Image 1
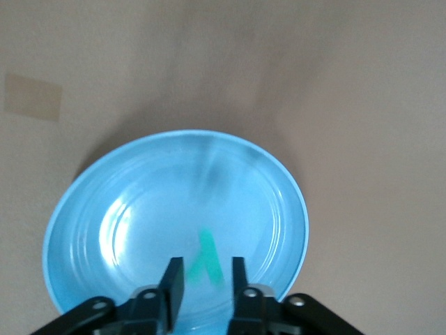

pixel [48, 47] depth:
0.163 m.
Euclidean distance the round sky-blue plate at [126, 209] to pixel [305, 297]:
0.142 m.
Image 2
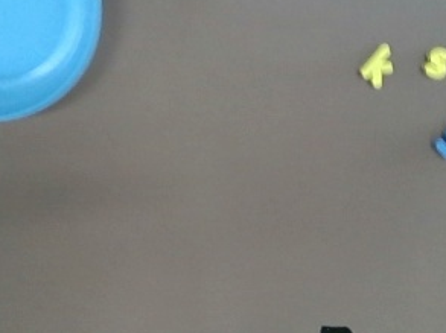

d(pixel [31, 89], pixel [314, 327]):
0.371 m.
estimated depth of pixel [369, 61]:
0.532 m.
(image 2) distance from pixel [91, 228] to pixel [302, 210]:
0.203 m.
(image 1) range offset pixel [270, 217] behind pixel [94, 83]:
0.058 m.
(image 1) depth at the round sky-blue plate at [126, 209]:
0.200 m.
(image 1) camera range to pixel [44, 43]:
0.162 m.
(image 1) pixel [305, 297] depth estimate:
0.110 m.
